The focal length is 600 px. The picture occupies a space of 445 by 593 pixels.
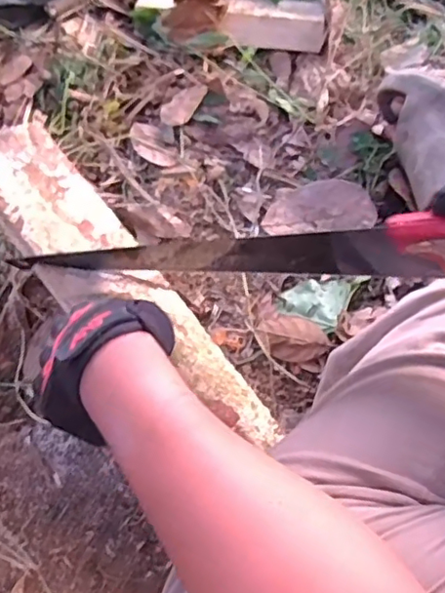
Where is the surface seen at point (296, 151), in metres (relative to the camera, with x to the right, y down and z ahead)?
(0.086, -0.164, 0.705)

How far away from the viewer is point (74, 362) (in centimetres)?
35.9

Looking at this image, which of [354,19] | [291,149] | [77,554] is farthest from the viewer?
[354,19]

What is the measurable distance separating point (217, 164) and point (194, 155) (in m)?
0.03

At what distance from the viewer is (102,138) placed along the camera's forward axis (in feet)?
2.33

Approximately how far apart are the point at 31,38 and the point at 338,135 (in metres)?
0.40

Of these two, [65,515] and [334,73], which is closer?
[65,515]

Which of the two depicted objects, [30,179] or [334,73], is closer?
[30,179]

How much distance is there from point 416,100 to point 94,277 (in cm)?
36.5

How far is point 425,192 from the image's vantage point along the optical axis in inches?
23.41

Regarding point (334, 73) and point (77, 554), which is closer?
point (77, 554)

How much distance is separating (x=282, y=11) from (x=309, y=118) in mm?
167

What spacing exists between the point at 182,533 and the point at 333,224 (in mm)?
414

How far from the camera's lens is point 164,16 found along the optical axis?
0.77 metres

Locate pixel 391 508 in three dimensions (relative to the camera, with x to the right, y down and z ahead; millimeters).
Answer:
(105, 132, 357)

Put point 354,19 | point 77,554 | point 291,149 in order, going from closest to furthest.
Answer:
point 77,554, point 291,149, point 354,19

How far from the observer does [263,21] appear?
75.2 centimetres

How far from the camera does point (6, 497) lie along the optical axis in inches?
20.60

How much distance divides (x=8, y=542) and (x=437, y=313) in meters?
0.42

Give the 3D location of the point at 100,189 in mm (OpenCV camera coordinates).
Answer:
(-138, -118, 696)

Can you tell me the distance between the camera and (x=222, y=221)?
0.66 meters

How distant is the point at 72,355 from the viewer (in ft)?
1.16

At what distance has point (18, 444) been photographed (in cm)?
54.1
